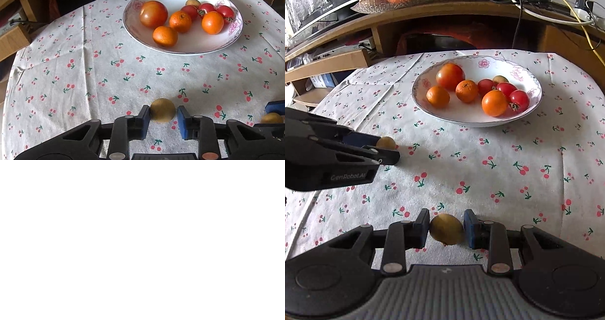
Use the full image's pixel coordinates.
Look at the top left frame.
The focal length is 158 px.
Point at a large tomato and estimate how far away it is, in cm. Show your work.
Pixel: (154, 13)
Opposite edges: (139, 10), (167, 18)
Size in the image = sqrt((167 - 139)**2 + (18 - 10)**2) = 29 px
Physical size ~ 4.2 cm
Distance from the camera = focal length * physical size / size in the image = 158 * 4.2 / 29 = 22.9 cm
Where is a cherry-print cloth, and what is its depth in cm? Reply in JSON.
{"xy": [80, 68], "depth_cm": 20.8}
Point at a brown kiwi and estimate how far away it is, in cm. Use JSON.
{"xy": [162, 110], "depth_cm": 14.4}
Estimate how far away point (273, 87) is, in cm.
18.0
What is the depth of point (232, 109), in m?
0.168
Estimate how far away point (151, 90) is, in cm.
18.7
